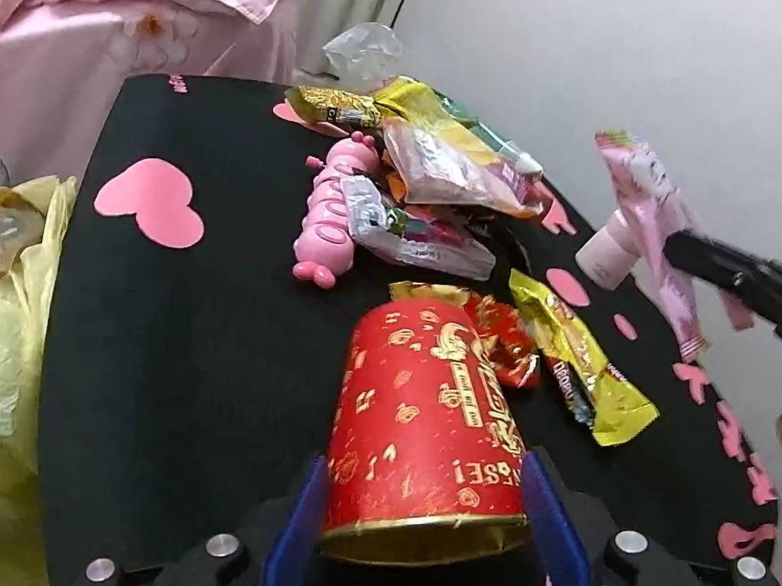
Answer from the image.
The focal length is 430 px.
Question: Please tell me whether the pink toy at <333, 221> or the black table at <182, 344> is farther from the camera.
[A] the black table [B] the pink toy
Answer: B

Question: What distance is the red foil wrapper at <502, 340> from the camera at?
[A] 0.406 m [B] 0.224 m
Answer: B

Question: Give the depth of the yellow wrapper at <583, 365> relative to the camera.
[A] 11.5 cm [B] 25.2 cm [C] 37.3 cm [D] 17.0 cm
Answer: B

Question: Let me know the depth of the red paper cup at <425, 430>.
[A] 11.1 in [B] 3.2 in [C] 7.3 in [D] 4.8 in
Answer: D

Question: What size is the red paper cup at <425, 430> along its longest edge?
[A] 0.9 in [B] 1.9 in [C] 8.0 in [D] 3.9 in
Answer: D

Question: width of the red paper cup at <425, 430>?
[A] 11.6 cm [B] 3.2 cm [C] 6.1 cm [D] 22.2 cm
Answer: C

